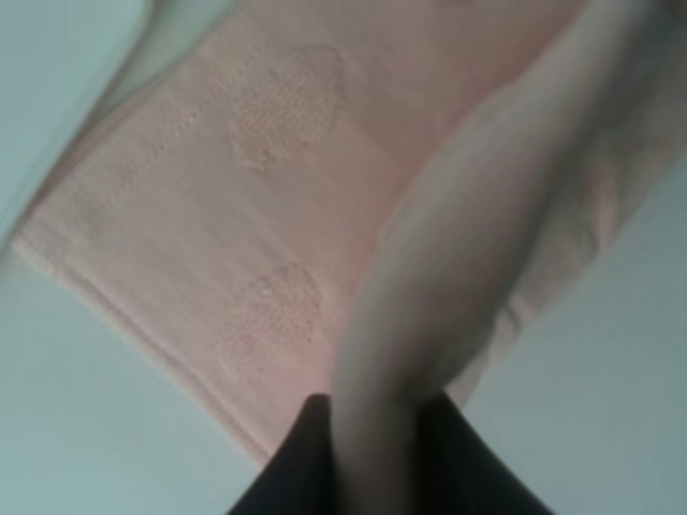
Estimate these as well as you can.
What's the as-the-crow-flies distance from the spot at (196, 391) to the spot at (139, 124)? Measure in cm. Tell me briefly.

roughly 7.4 centimeters

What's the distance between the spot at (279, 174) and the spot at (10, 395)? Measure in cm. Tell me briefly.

9.1 centimeters

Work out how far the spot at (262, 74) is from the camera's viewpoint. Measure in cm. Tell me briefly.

Roughly 17.8 centimeters from the viewpoint.

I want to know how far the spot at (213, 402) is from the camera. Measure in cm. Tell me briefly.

Looks like 17.7 centimeters.

